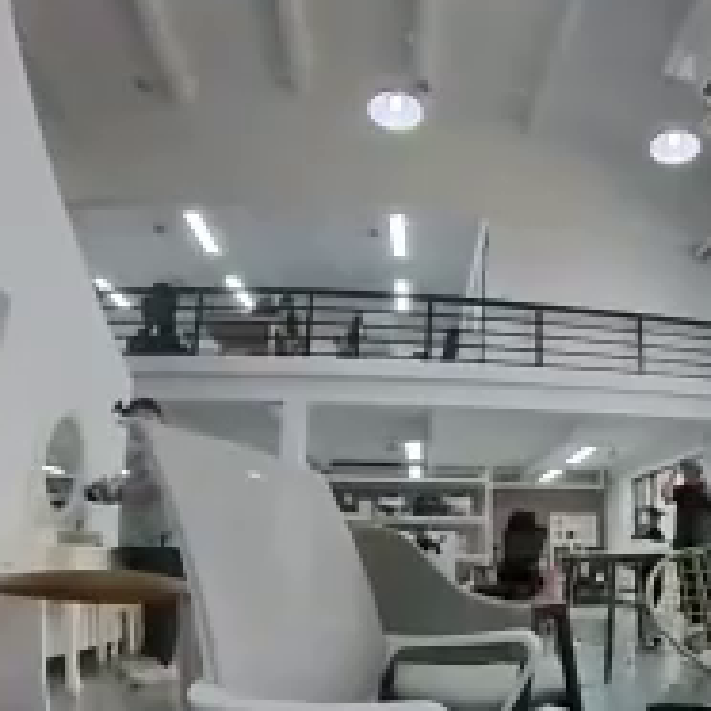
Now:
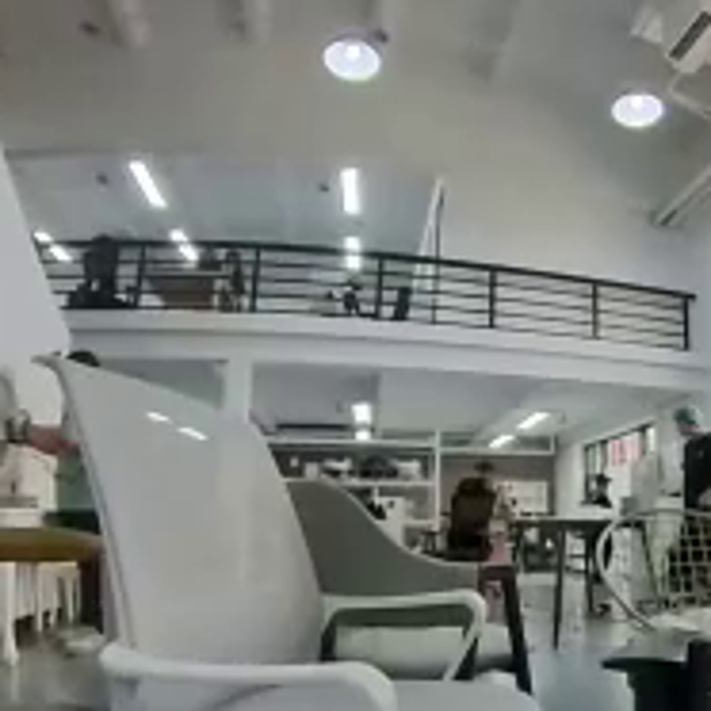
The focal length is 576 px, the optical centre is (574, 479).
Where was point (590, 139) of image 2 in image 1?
[630, 177]
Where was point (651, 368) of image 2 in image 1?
[698, 401]
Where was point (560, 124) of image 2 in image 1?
[599, 164]
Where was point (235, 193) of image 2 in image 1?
[287, 240]
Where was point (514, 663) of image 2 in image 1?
[567, 698]
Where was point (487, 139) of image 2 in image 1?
[528, 181]
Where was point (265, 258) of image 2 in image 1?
[318, 302]
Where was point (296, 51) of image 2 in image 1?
[341, 103]
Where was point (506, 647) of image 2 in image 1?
[560, 683]
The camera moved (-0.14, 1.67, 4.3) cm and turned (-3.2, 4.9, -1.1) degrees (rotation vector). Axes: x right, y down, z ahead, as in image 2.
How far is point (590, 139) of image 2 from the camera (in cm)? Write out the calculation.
Match in image 1: (630, 177)
Lens distortion: too large to triangulate
Depth by eye ~ 488.9 cm
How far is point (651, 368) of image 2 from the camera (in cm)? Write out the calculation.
Match in image 1: (698, 401)
Lens distortion: small
Without the rotation = (698, 401) rotated by (3.2, -4.9, 1.1) degrees = (650, 371)
Parallax in y = 371 - 368 = 3 px, too small to triangulate
Depth by eye ~ 534.9 cm
